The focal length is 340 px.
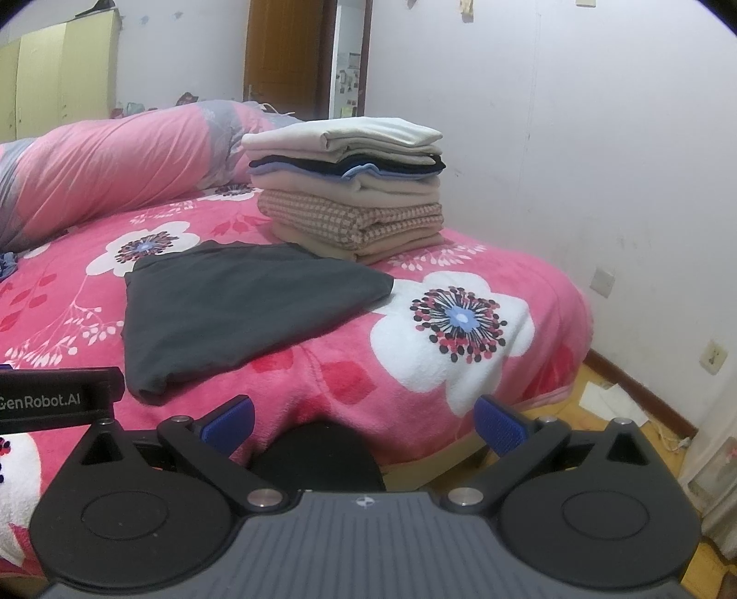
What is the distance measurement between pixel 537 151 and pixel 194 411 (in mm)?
1353

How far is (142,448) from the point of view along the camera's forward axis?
0.069 metres

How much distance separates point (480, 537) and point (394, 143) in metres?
0.484

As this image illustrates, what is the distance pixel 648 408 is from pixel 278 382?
126.2 cm

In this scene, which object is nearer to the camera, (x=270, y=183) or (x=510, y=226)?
(x=270, y=183)

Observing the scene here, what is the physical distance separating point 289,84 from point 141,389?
2.613 metres

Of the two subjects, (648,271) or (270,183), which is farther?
(648,271)

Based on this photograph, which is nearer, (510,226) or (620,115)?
(620,115)

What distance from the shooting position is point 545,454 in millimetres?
68

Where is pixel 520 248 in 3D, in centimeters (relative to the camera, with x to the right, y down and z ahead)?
(63.0, -27.5, 128.6)

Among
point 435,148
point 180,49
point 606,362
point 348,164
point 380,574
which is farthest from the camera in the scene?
point 180,49

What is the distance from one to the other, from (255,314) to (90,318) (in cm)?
25.2

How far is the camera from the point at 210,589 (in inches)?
1.25

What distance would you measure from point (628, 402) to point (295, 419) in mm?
1188

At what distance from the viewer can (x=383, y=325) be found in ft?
1.200

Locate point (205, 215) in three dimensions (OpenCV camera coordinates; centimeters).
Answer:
(-36.9, -23.1, 70.9)

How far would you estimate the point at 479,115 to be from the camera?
1.248 meters

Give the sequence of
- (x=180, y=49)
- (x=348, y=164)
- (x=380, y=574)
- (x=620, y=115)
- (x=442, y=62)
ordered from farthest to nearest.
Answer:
(x=180, y=49), (x=442, y=62), (x=620, y=115), (x=348, y=164), (x=380, y=574)

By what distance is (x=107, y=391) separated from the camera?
9.1cm

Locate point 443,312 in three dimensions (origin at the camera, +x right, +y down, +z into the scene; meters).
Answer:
(0.092, -0.004, 0.400)

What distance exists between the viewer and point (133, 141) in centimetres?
62.2

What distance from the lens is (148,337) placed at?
0.927 ft

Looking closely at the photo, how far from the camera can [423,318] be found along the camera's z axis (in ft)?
1.261
